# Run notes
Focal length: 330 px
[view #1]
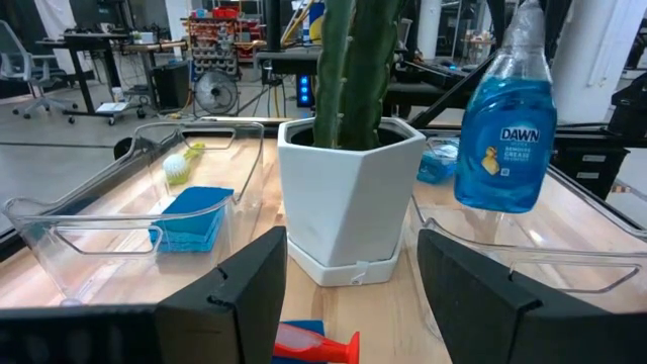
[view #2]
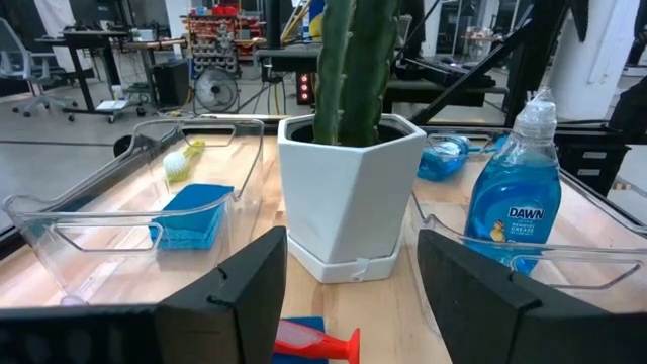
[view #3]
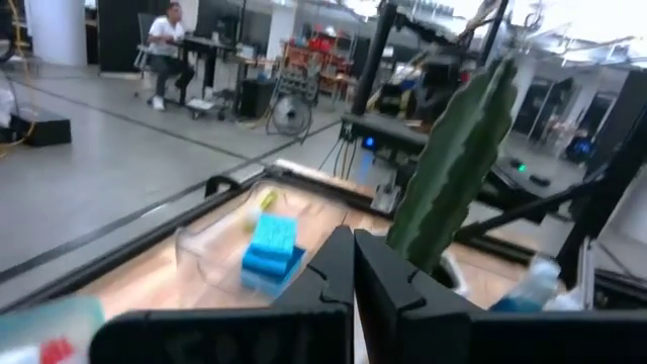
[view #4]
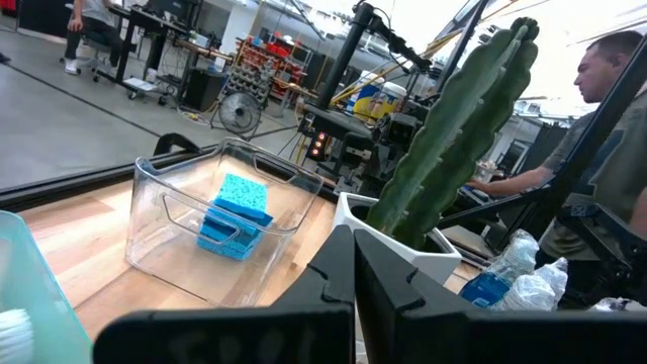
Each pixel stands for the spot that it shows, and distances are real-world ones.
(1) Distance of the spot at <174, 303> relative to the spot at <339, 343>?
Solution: 329 mm
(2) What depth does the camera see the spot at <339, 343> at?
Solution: 37 mm
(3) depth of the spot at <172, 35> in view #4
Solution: 3108 mm
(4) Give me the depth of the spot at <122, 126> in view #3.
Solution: 2705 mm
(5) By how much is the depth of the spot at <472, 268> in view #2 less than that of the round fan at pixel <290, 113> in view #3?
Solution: 3228 mm
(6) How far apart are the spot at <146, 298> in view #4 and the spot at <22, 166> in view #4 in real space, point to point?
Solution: 1703 mm
